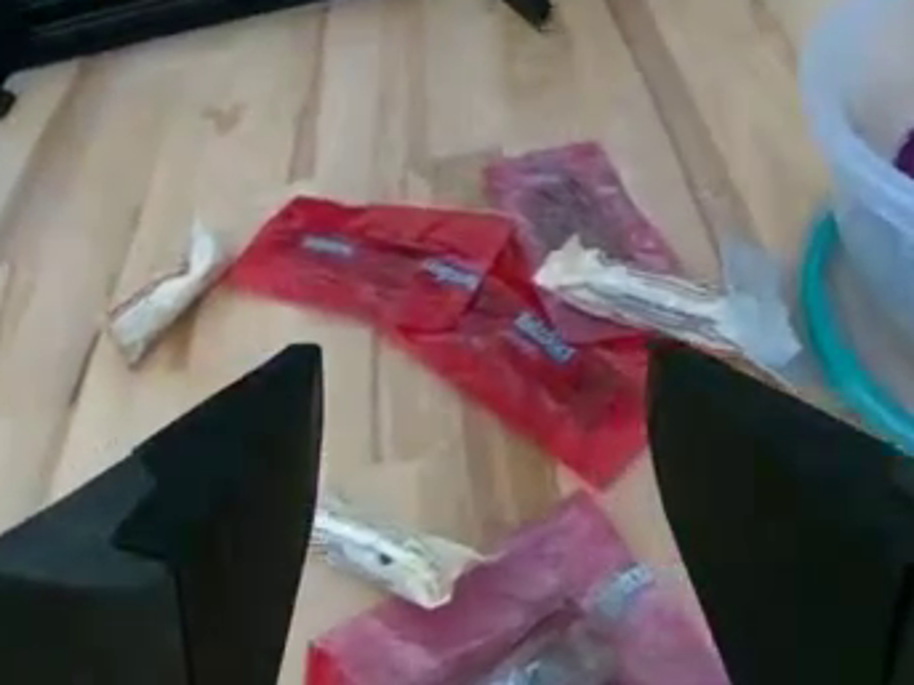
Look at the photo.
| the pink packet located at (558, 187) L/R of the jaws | right |
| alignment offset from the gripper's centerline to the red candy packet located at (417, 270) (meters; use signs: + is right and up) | (-0.01, -0.07) |
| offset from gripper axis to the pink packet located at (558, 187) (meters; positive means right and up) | (0.05, -0.05) |
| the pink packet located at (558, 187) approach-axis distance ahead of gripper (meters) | 0.25 |
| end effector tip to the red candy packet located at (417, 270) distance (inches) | 9 |
